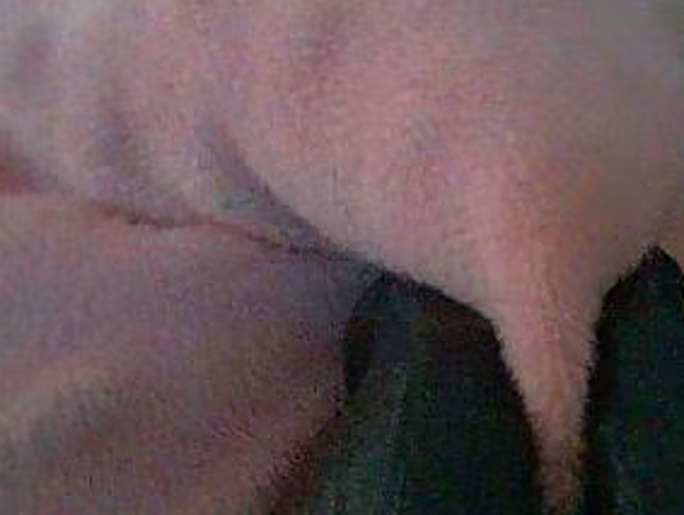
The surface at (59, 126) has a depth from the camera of 0.111 m.
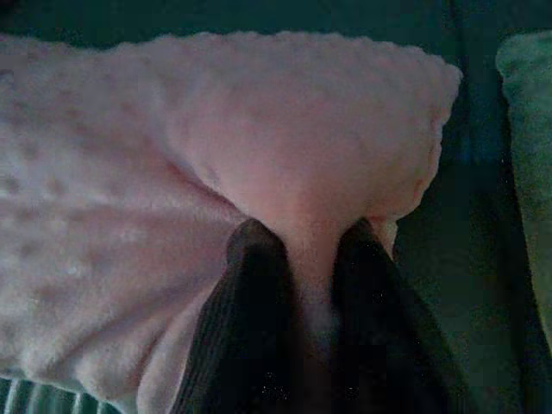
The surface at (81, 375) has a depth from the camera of 0.094 m.
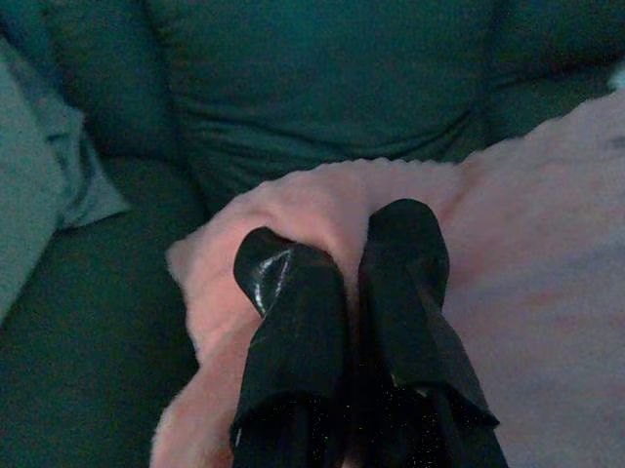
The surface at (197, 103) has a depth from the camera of 0.545 m.
